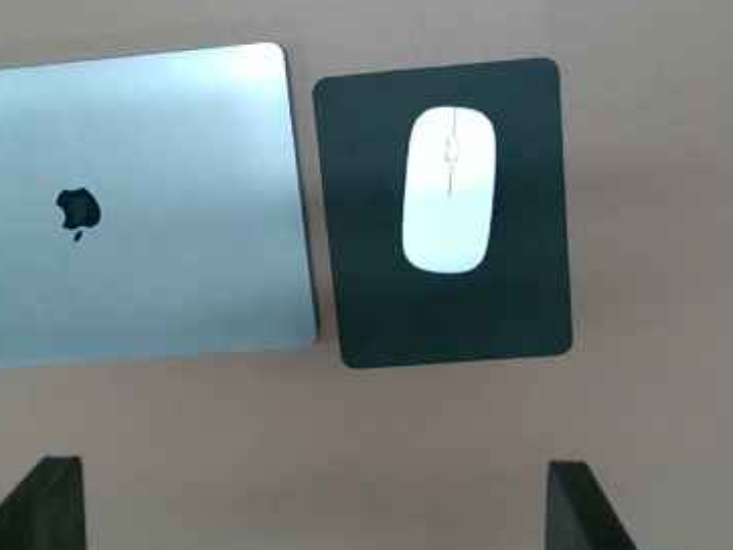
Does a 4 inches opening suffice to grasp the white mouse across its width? yep
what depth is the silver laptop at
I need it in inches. 21.4 inches
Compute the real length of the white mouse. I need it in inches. 4.4 inches
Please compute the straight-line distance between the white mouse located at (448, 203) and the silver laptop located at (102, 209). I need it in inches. 9.4 inches
